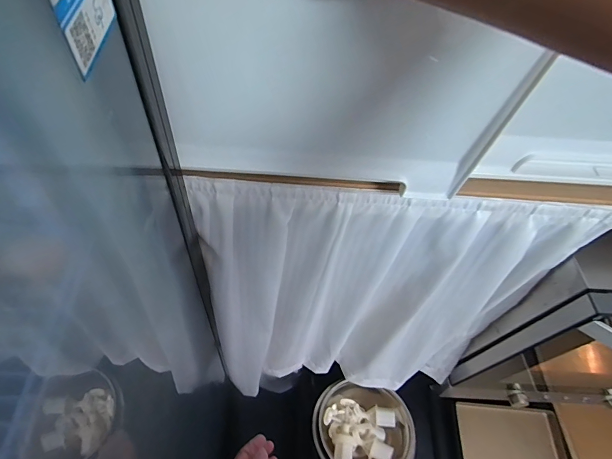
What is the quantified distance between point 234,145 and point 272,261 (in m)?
0.227

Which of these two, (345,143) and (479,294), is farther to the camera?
(479,294)

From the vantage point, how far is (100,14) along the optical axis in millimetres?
197

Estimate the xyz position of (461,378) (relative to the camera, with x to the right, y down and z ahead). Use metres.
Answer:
(0.358, 0.347, 0.868)

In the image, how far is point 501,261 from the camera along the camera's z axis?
582 millimetres

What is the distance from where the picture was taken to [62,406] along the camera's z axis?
0.765m

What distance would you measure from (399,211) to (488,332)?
45.1 centimetres

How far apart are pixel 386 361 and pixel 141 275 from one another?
56.4 centimetres

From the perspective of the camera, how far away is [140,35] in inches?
9.98

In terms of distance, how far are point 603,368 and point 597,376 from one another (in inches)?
1.51

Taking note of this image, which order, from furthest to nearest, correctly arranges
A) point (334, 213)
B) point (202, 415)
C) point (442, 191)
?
point (202, 415), point (334, 213), point (442, 191)

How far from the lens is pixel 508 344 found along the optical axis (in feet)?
2.377

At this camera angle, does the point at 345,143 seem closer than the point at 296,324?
Yes

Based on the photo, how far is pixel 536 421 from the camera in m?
1.090

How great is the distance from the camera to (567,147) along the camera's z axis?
50.1 centimetres

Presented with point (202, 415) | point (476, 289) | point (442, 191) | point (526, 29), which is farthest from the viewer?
point (202, 415)

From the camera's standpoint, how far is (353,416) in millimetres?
989

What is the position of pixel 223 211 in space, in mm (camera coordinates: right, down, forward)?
(-109, -23, 473)

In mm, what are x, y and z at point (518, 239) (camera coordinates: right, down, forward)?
(294, 15, 545)

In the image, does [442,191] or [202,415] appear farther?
[202,415]

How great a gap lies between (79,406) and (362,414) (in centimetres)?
72.2

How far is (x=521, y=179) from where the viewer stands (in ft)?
1.636
